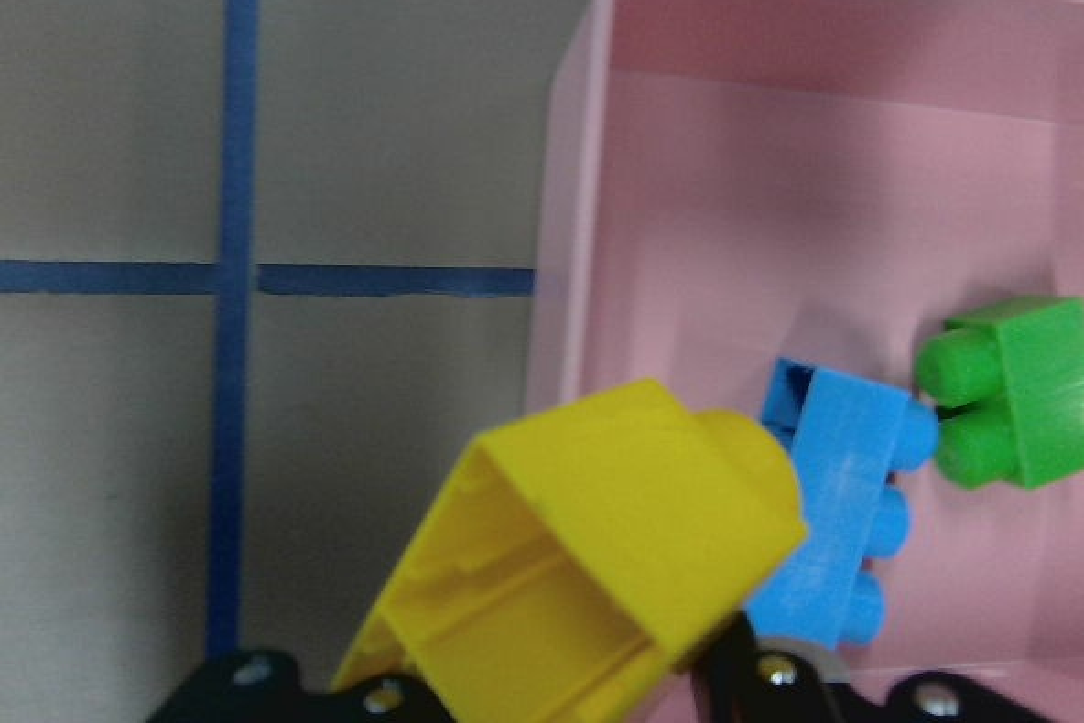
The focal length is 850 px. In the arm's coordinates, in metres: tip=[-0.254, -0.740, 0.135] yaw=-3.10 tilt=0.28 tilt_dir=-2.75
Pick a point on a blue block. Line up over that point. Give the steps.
Blue block: at (848, 429)
Going straight down, the gripper lands at: (656, 590)
Error right in the image ≈ 0.098 m
Error up in the image ≈ 0.009 m
Image right, in the arm's axes = (cos(yaw), sin(yaw)) = (cos(-3.10), sin(-3.10)) = (-0.999, -0.042)
Image up, in the arm's axes = (-sin(yaw), cos(yaw)) = (0.042, -0.999)
Move = error right × image right + error up × image up = 0.098 × (-0.999, -0.042) + 0.009 × (0.042, -0.999) = (-0.098, -0.013) m
Goal = tip + move = (-0.254, -0.740) + (-0.098, -0.013) = (-0.352, -0.753) m
Length of the move = √((-0.098)² + (-0.013)²) = 0.099 m
Lined up before the move (within 0.02 m)? 0.099 ≥ 0.02, so no
